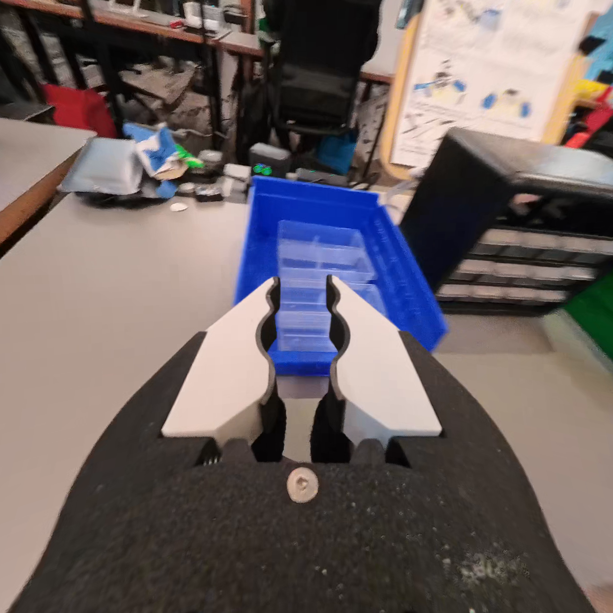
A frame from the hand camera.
Which is farther from the spot the photo was taken from, the blue bin at column 411, row 295 or pixel column 201, row 108?
Pixel column 201, row 108, it's more distant.

how far is it the counter at column 116, row 298 to pixel column 273, row 133
Measure in mm.
Approximately 2169 millimeters.

How much more depth does pixel column 232, row 142 have than pixel column 251, row 261, in mm?
Around 2011 millimeters, I think.

How far away from the viewer does the counter at column 116, row 298 sit, in mm?
Estimated at 336 millimeters.

